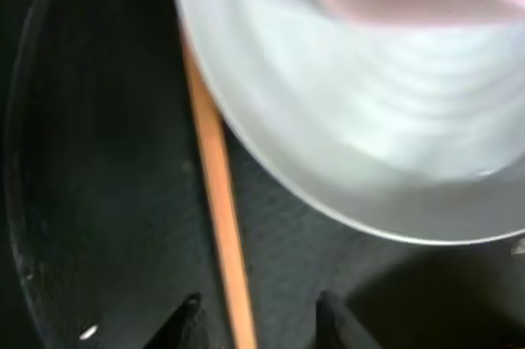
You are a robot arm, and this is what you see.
(1) If the pale grey-white round plate located at (419, 155) were pushed directly toward the centre of the photo, which way would it move in the image, left or right?
Solution: left
(2) Were the large round black tray located at (48, 193) exchanged with an item placed at the very middle of the picture, in which direction, right or left, would the large round black tray located at (48, 193) be carried?
Solution: right
